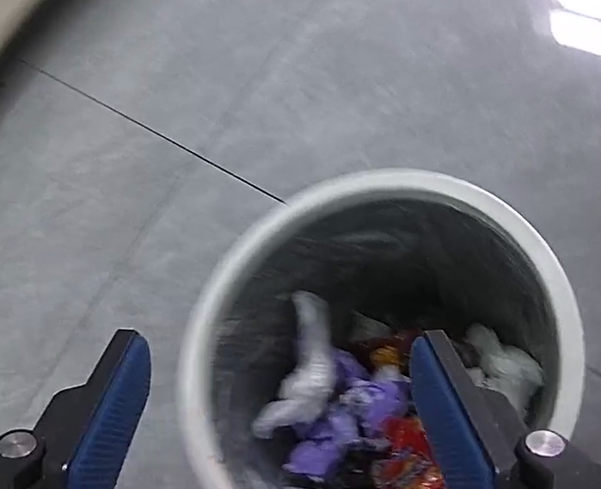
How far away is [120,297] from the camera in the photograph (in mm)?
783

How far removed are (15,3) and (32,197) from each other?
0.64 metres

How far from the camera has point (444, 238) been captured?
1.197 feet

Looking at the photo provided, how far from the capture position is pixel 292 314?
406 mm

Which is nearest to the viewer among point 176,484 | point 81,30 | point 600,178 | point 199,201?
point 600,178

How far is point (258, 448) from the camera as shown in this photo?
355 mm

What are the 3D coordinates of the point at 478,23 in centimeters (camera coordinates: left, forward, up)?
(-26.6, 70.1, 32.1)

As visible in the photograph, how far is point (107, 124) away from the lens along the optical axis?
1.01 meters

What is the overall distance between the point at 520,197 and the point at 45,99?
113.2cm

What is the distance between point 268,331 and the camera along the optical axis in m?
0.39

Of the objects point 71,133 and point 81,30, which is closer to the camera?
point 71,133

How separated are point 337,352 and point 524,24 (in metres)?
0.56

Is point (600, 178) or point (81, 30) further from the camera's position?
point (81, 30)

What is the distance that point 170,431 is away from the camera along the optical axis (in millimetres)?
645

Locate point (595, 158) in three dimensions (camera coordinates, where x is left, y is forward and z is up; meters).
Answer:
(-0.347, 0.546, 0.094)

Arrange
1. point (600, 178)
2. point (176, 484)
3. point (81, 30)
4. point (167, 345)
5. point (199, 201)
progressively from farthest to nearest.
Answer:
point (81, 30) → point (199, 201) → point (167, 345) → point (176, 484) → point (600, 178)

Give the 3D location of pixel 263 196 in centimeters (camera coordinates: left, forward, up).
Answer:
(5.2, 74.1, 6.7)

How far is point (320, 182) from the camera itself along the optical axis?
27.94 inches

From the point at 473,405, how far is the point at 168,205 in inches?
30.38

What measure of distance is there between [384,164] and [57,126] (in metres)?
0.81

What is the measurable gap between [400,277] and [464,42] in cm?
44.9

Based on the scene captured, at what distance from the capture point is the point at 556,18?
0.64 meters

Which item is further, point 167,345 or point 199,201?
point 199,201
